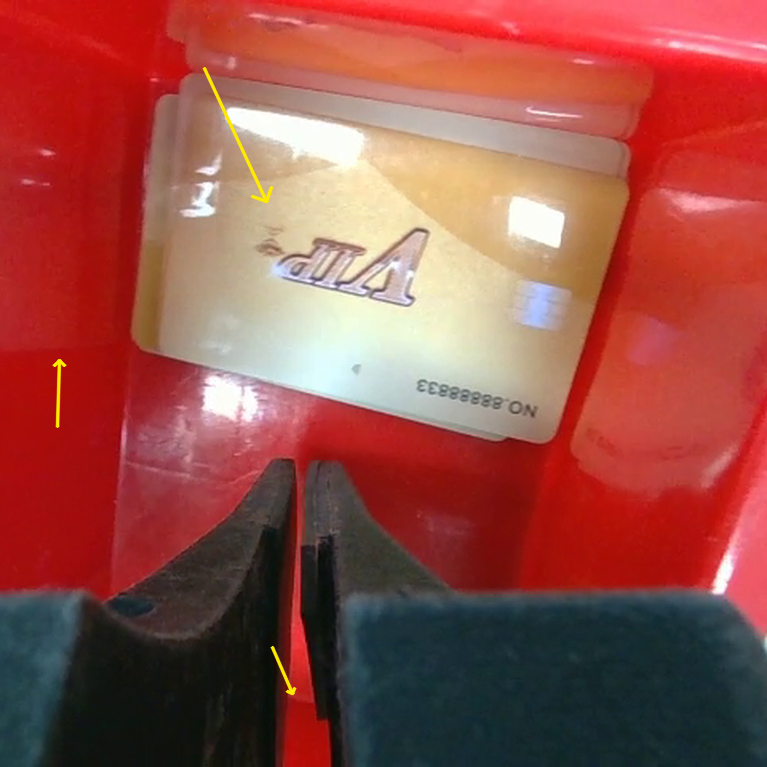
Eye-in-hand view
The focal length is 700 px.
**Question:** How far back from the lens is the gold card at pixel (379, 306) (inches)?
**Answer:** 5 in

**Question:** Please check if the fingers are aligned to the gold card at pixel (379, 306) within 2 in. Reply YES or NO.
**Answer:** YES

